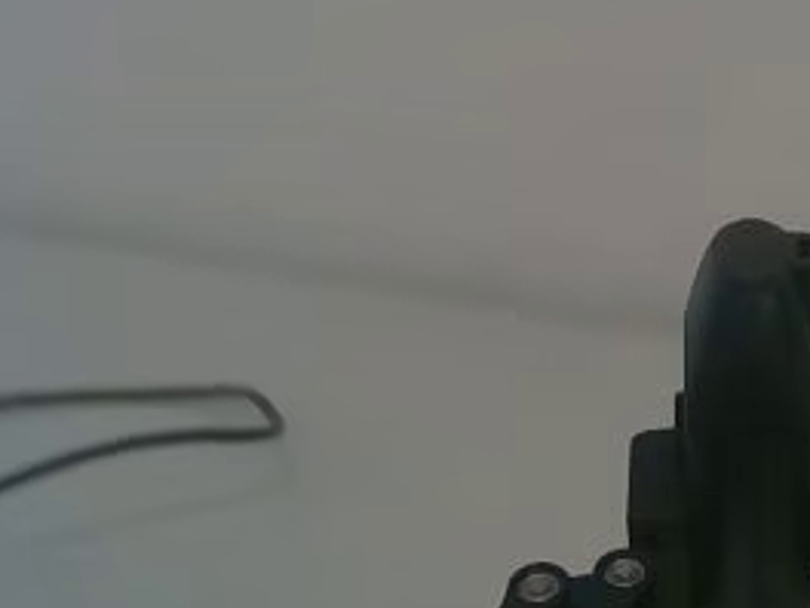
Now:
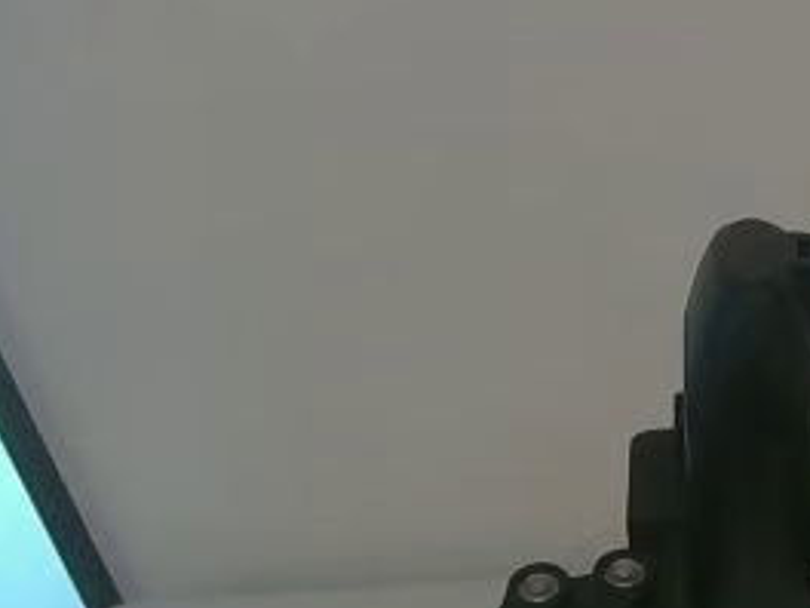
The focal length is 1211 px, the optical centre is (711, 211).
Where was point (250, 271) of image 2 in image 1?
out of view
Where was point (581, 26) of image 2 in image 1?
out of view
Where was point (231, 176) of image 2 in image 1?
out of view
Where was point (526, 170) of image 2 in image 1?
out of view
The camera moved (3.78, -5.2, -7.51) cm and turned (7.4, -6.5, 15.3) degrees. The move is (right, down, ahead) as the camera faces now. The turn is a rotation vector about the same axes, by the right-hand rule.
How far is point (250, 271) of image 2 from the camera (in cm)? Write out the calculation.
Match in image 1: out of view, so can't triangulate
Depth: about 69.9 cm
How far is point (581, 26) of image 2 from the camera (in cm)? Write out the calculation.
Match in image 1: out of view, so can't triangulate
Depth: about 58.1 cm
